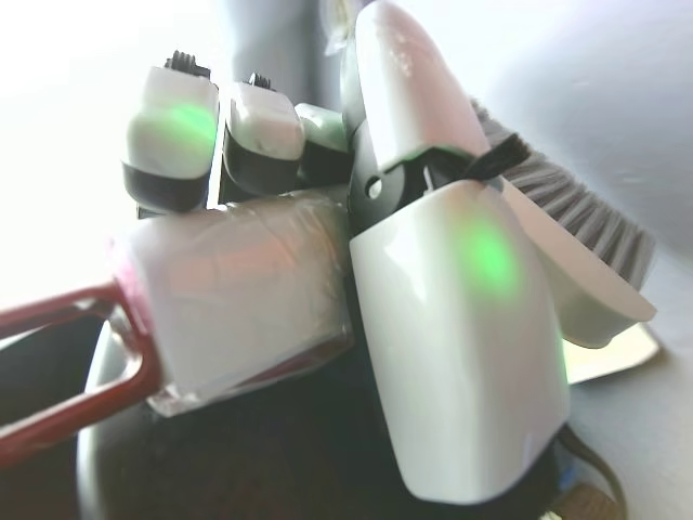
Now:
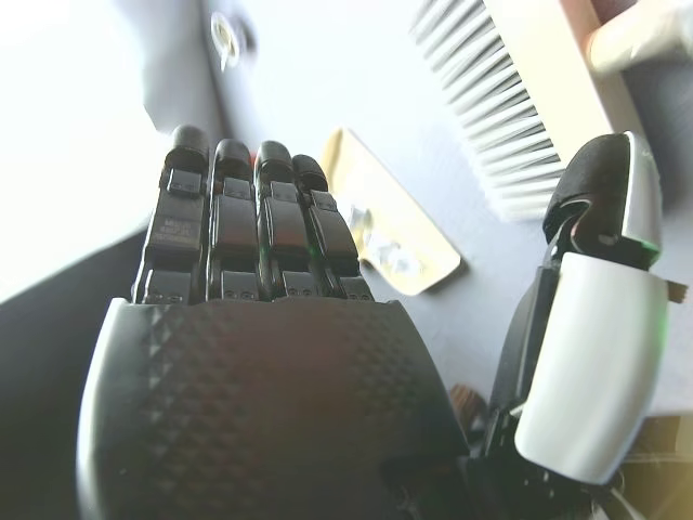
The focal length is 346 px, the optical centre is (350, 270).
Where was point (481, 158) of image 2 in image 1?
out of view
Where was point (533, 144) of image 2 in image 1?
out of view
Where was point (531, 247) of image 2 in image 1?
out of view
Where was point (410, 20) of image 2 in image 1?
out of view
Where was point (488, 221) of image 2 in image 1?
out of view
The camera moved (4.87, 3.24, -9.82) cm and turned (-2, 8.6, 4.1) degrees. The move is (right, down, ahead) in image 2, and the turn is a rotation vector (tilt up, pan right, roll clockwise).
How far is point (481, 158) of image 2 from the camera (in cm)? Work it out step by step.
In image 1: out of view, so can't triangulate
Depth ≈ 26.5 cm
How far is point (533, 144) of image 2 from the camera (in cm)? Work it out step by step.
In image 1: out of view, so can't triangulate
Depth ≈ 22.7 cm
